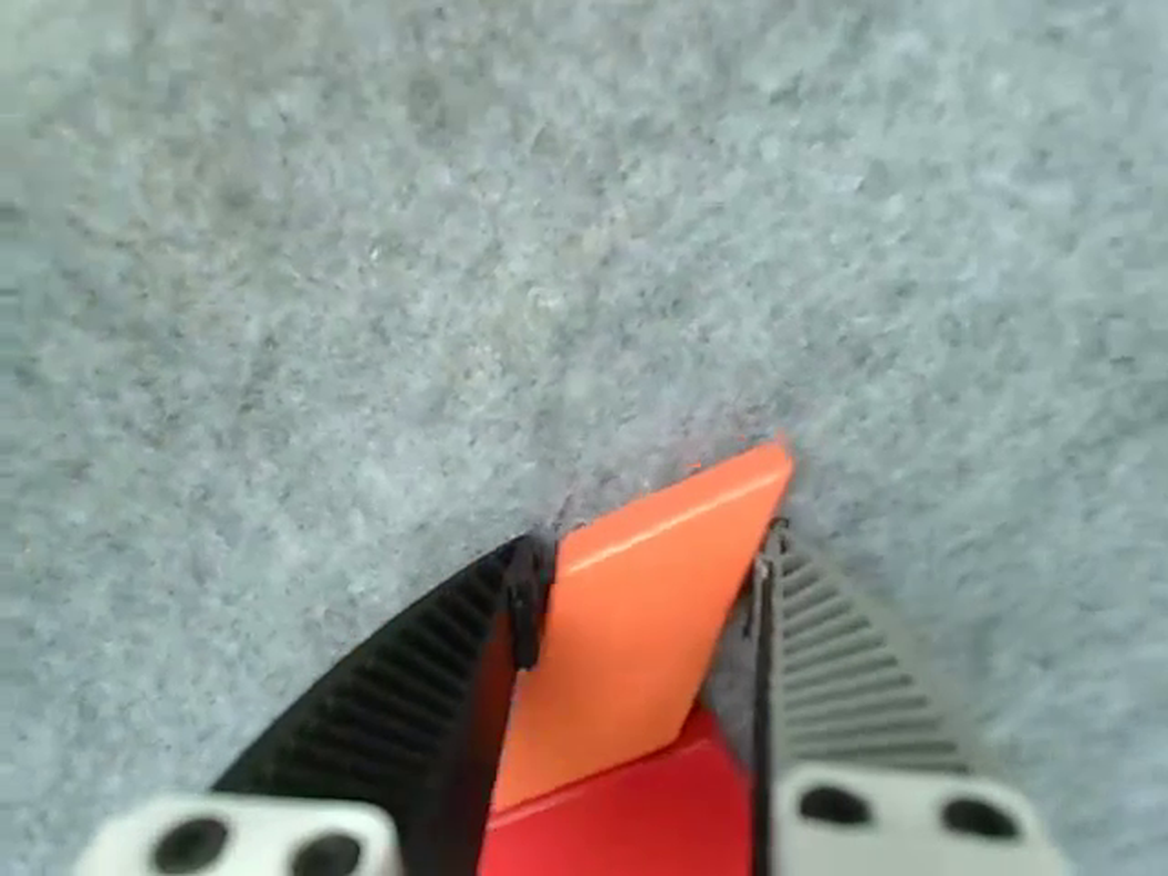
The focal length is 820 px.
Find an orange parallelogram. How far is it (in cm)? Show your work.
Position in the image: (646, 584)
Edges: (552, 590), (711, 659)
Apparent size = √((711 − 552)² + (659 − 590)²) = 173 px
True size ≈ 2.5 cm
Depth = focal length × true size ÷ apparent size = 820 × 2.5 ÷ 173 = 11.8 cm
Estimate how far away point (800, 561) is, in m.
0.11
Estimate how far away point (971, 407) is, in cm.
10.2
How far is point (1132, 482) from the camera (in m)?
0.11
